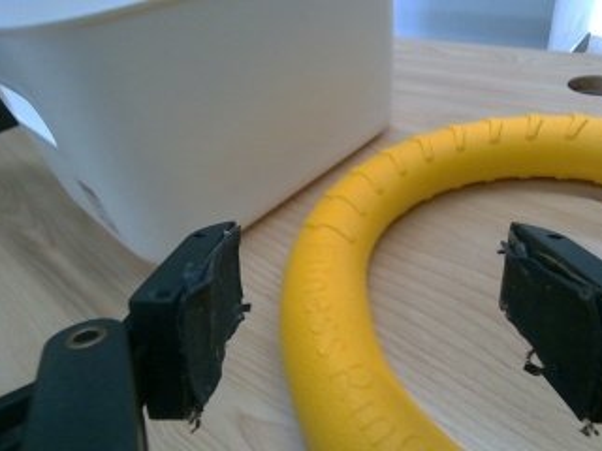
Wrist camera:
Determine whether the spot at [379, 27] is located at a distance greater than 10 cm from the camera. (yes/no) Yes
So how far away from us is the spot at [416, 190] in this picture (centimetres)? 24.7
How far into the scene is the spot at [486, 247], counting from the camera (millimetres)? 228
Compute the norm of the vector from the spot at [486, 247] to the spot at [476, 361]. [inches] 3.0
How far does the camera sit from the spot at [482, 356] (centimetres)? 18.0
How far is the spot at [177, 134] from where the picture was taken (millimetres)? 216
